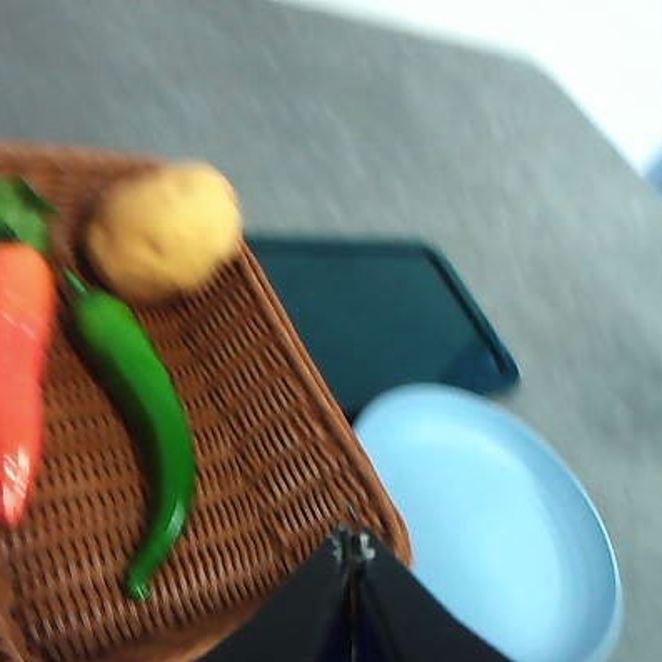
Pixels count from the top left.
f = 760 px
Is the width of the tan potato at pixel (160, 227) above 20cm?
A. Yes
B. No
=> B.
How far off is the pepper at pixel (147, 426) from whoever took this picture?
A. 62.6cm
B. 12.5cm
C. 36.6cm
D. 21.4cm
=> C.
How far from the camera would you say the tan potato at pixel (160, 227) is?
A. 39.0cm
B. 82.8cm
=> A.
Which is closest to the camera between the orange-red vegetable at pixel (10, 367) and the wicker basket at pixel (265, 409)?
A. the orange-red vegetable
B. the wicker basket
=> A.
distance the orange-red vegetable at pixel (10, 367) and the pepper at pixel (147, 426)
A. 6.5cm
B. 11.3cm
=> A.
